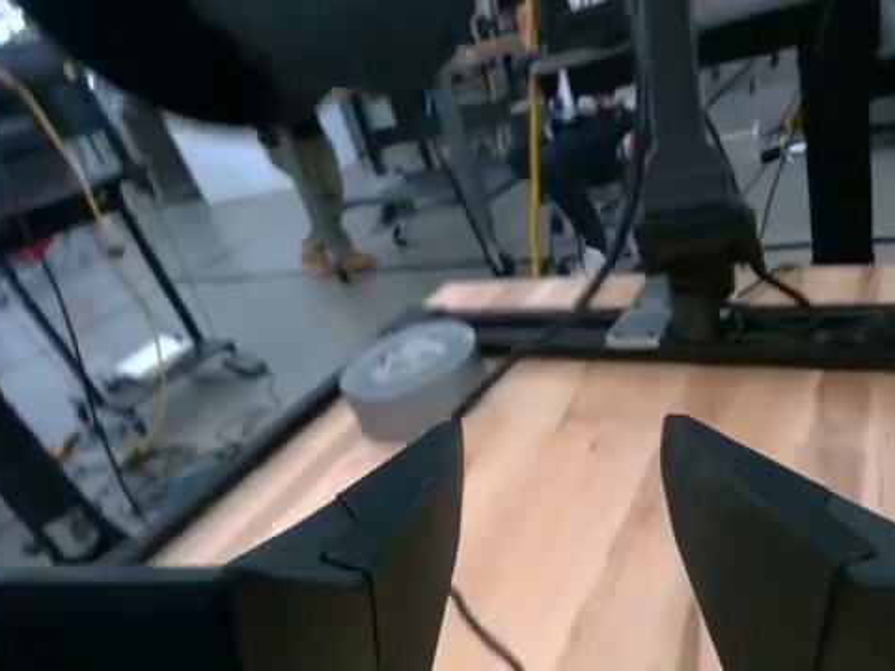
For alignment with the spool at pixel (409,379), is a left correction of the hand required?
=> Yes.
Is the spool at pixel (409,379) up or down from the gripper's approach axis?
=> down
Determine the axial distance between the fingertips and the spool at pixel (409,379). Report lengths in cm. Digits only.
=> 40
